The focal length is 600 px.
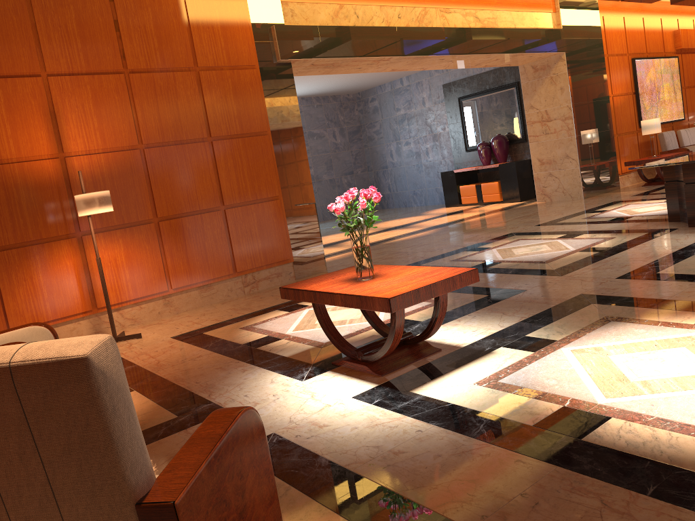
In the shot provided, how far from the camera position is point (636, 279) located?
4.85m

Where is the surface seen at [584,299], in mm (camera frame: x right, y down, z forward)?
(1783, 474, 4521)

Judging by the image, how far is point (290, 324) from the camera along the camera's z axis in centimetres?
530

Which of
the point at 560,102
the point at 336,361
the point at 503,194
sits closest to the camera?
the point at 336,361

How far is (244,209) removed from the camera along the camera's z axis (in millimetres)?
7162

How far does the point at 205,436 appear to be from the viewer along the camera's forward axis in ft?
5.35

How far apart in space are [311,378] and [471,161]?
11684mm

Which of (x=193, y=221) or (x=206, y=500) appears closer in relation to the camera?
(x=206, y=500)

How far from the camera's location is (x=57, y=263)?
593 centimetres

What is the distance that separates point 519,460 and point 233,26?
615 cm

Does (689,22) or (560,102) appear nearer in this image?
(560,102)

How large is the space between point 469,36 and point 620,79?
4566 mm

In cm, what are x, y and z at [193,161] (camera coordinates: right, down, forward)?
(-174, -85, 679)

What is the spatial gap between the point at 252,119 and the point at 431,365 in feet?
14.9

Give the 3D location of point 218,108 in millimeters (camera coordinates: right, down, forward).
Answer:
(-1501, -1489, 6980)

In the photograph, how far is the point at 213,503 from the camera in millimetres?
1513

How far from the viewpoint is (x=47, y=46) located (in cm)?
591

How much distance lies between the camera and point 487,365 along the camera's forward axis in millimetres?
3487

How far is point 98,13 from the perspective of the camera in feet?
20.3

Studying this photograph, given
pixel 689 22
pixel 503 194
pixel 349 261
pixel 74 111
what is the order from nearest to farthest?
pixel 74 111, pixel 349 261, pixel 503 194, pixel 689 22

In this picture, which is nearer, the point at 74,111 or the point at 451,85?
the point at 74,111

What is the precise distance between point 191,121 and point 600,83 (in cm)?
851

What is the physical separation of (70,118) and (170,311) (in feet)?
7.43
